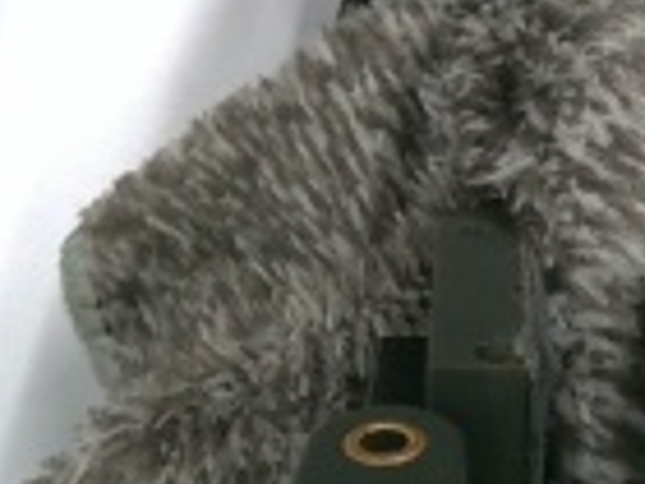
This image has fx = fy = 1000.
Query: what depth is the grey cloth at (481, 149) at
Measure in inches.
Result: It's 3.5 in away.
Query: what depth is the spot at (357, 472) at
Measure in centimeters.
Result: It's 6.3 cm away.
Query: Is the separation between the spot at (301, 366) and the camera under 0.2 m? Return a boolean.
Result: true
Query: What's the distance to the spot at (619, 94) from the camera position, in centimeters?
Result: The spot at (619, 94) sits about 8.3 cm away.
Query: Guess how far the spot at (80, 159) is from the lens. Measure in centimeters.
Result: Roughly 20.5 cm.
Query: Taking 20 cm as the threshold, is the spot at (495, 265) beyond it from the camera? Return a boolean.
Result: false
